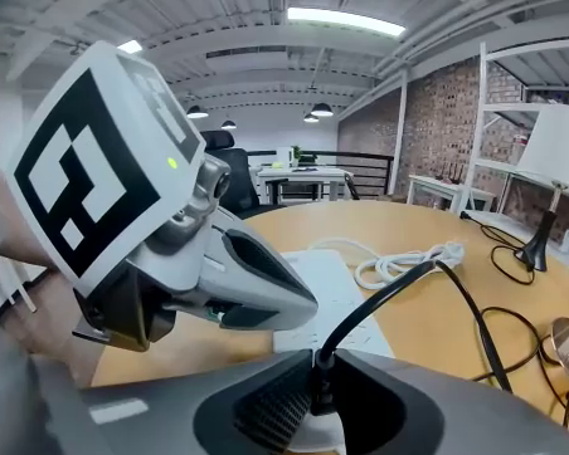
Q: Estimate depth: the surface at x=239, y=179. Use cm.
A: 164.3 cm.
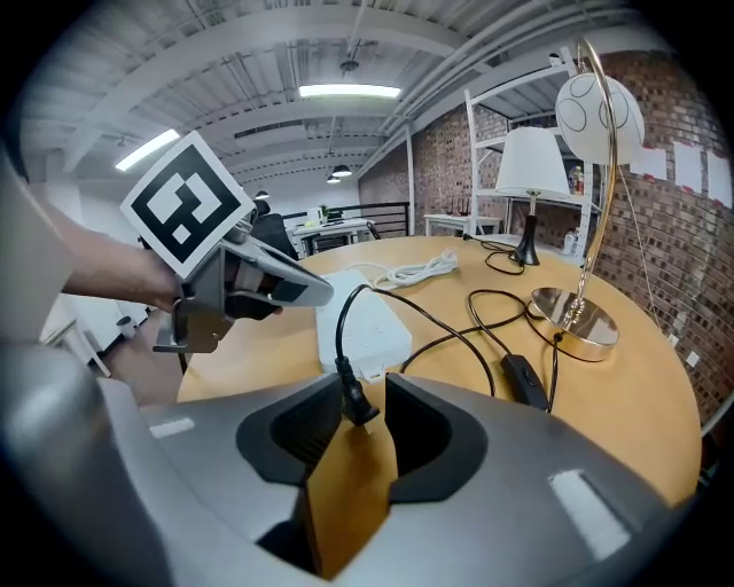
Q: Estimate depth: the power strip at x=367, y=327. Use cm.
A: 17.6 cm.
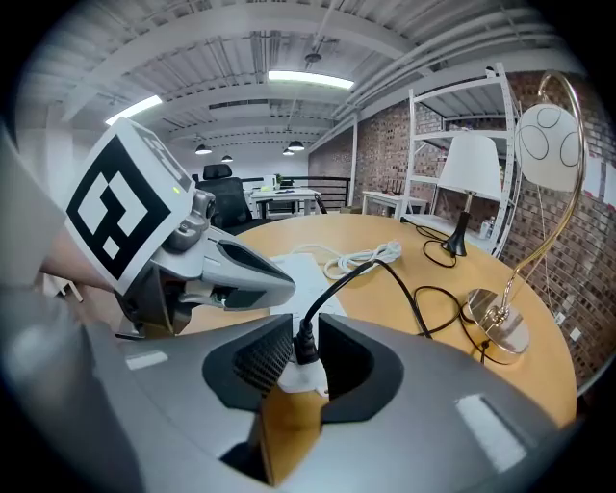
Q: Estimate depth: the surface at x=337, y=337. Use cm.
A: 7.5 cm.
